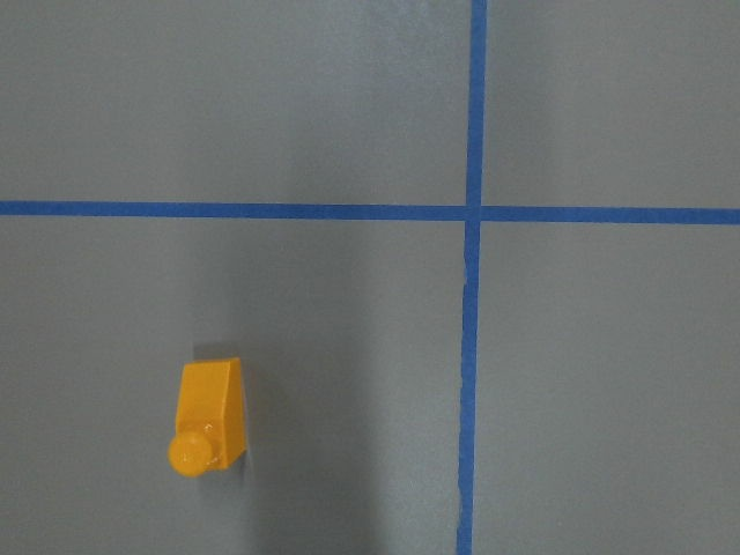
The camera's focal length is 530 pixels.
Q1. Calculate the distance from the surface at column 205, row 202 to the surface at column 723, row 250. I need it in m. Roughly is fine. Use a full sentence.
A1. The straight-line distance between the surface at column 205, row 202 and the surface at column 723, row 250 is 0.34 m.

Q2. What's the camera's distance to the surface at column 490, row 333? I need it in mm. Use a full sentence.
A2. The surface at column 490, row 333 has a depth from the camera of 350 mm.

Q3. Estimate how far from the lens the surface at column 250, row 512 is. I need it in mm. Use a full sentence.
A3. The surface at column 250, row 512 has a depth from the camera of 363 mm.

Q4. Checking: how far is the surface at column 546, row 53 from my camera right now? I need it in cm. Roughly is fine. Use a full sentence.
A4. From where the picture was taken, the surface at column 546, row 53 is about 34 cm away.

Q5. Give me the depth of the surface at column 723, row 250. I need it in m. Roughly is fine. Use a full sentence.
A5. Relative to the camera, the surface at column 723, row 250 sits at a depth of 0.34 m.

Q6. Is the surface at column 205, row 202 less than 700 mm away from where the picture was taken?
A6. Yes

